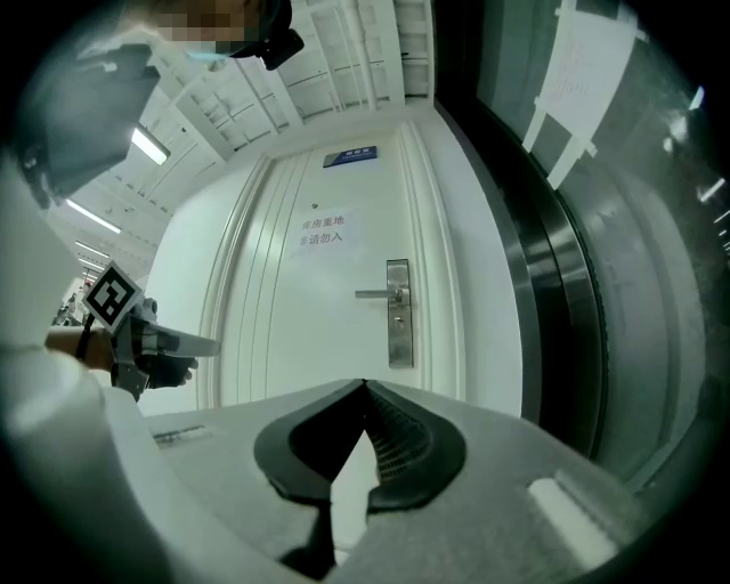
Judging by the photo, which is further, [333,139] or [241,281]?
[333,139]

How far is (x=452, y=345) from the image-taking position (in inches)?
16.02

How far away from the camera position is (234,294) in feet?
2.23

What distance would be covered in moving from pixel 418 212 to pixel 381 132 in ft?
2.26

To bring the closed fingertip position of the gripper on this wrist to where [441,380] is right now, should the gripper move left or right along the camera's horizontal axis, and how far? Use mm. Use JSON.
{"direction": "right", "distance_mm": 203}

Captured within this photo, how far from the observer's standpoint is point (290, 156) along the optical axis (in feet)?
3.02

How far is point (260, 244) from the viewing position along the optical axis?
72.4 cm

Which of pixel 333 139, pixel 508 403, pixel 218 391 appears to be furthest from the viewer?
pixel 333 139

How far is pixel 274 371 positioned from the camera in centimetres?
53.9

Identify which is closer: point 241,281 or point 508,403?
point 508,403

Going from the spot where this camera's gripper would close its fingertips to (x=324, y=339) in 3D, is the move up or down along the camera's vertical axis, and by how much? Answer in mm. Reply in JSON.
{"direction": "down", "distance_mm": 102}

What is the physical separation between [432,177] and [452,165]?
139 millimetres

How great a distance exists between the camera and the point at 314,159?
2.764 feet

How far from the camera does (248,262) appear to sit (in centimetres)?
70.9

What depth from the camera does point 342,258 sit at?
0.60 m

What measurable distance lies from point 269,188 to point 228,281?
584 millimetres

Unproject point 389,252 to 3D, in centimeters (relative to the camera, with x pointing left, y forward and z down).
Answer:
(-8.0, 57.1, -13.1)

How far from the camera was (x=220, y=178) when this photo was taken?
1.07m

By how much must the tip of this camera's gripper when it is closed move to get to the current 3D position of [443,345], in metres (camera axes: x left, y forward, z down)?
(-0.208, 0.311, 0.087)

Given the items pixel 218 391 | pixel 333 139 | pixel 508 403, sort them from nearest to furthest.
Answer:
pixel 508 403 < pixel 218 391 < pixel 333 139

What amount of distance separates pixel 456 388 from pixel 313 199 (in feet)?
2.95

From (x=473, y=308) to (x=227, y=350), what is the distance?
3.070ft

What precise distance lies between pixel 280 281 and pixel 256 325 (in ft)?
0.66

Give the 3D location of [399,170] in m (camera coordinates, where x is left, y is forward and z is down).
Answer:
(-0.152, 0.675, -0.543)

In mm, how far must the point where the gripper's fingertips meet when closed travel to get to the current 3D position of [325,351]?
456

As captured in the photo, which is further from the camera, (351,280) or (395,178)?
(395,178)

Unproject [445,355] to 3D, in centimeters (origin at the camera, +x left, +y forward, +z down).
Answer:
(-20.5, 40.7, 16.5)
